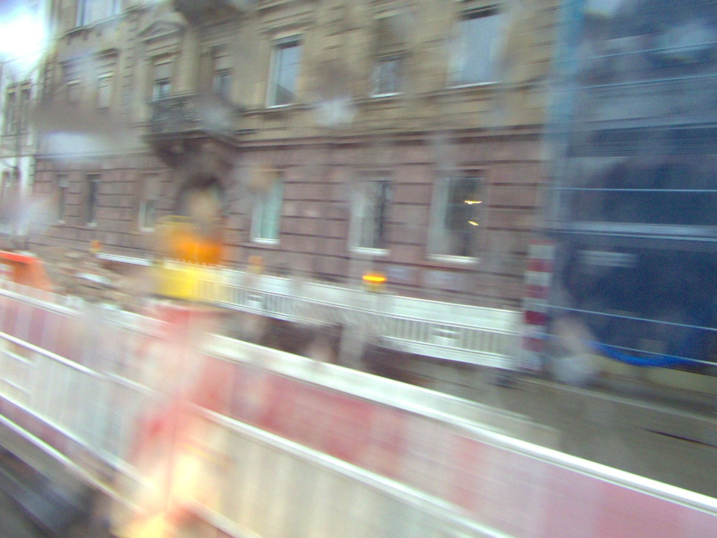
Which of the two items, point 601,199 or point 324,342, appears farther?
point 601,199

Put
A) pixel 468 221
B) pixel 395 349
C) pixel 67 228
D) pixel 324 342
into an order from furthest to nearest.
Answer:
pixel 67 228 → pixel 468 221 → pixel 395 349 → pixel 324 342

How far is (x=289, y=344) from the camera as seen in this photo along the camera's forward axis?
657 cm

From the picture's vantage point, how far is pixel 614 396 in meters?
6.52

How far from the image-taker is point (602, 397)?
6362mm

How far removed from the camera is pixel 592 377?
748 centimetres

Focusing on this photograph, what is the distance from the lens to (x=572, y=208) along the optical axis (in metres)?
8.23

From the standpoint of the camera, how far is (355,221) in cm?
1082

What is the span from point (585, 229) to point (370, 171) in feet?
11.1

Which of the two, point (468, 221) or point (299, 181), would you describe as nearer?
point (299, 181)

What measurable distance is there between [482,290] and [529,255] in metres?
1.11

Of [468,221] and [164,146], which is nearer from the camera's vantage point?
[164,146]

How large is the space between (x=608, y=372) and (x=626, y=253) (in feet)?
6.89

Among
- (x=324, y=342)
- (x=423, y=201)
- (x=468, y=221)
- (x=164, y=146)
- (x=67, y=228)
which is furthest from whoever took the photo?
(x=67, y=228)

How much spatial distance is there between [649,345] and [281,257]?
8.29 m

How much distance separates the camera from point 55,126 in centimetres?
1881

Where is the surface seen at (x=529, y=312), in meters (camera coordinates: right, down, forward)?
(2.76, 0.68, 7.05)

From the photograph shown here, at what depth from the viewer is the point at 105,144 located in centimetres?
1667

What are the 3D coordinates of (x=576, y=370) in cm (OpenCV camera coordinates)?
(397, 178, 794)

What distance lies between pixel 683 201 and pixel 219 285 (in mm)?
8116

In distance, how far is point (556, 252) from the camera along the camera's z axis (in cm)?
683

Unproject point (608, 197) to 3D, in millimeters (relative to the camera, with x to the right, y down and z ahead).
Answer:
(4462, -1233, 7845)

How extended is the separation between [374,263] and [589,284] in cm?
485
